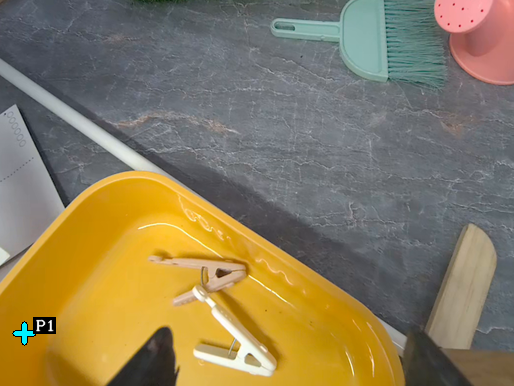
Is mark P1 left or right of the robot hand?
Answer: left
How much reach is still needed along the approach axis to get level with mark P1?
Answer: approx. 3.5 inches
